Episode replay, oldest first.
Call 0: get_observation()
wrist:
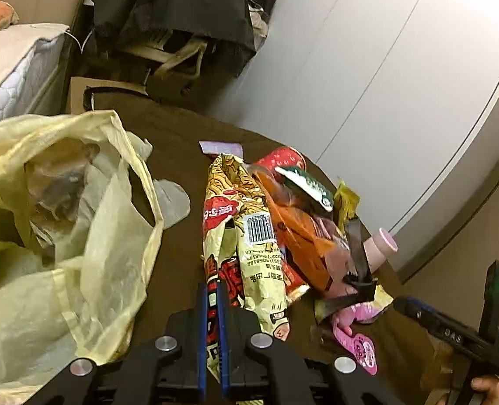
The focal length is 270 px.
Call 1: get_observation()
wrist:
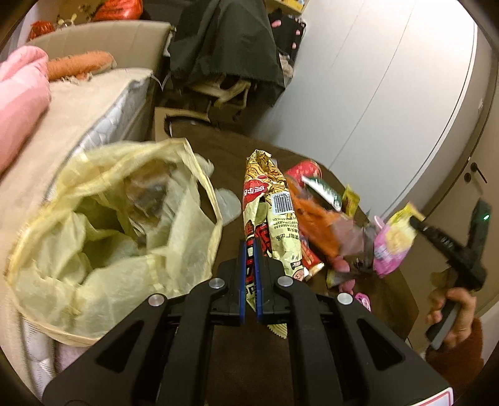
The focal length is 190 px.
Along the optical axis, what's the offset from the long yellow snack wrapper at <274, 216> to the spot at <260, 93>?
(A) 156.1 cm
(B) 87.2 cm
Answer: B
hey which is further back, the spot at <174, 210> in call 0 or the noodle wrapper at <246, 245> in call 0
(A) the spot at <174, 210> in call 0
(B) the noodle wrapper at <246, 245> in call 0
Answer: A
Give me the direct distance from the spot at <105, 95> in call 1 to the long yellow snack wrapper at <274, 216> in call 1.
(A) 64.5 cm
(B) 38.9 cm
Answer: A
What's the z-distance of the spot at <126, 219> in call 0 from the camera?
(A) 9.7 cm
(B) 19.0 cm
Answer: B
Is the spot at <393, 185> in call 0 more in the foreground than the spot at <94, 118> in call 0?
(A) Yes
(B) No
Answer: B
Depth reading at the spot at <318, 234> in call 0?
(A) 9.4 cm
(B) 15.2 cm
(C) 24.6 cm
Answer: C
